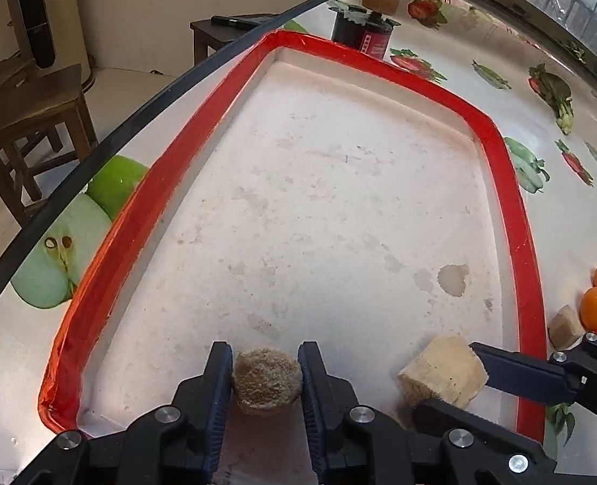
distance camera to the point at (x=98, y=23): 131.4 centimetres
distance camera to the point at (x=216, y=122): 17.7 centimetres
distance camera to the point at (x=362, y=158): 20.7 centimetres
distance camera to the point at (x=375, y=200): 18.9 centimetres
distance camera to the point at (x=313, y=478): 10.5 centimetres
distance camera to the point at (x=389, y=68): 24.3 centimetres
